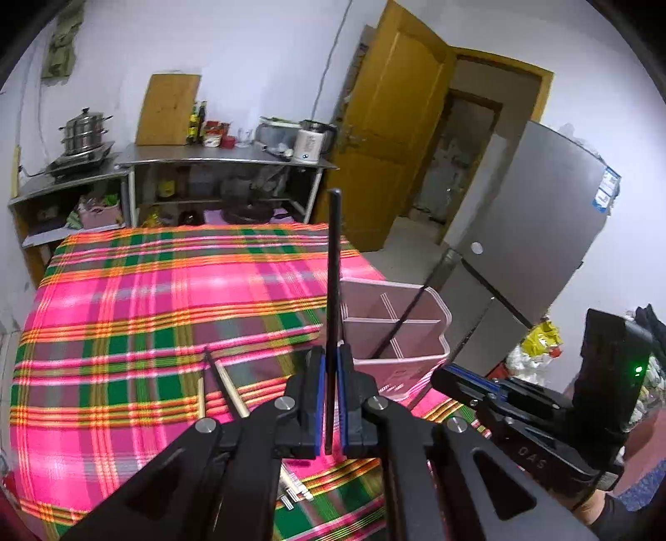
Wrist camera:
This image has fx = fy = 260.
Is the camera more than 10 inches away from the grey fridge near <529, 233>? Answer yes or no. Yes.
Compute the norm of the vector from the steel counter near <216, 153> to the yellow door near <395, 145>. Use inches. Around 47.2 inches.
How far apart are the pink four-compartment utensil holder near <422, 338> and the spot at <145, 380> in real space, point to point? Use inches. Around 14.6 inches.
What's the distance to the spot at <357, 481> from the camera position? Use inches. Around 9.3 inches.
